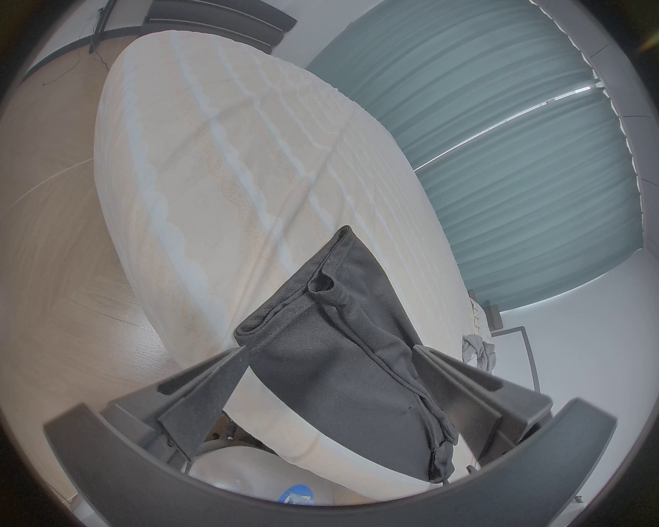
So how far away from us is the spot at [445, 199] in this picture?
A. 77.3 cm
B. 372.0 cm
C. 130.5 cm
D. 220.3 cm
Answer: C
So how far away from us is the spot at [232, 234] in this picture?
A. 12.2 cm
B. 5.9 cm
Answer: A
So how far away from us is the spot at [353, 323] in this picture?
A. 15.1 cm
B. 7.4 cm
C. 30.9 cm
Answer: A
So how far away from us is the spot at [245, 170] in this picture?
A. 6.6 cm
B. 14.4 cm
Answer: B
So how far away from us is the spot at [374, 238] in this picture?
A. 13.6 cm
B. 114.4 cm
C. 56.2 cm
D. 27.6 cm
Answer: D
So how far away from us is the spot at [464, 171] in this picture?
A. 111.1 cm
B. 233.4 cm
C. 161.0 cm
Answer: A
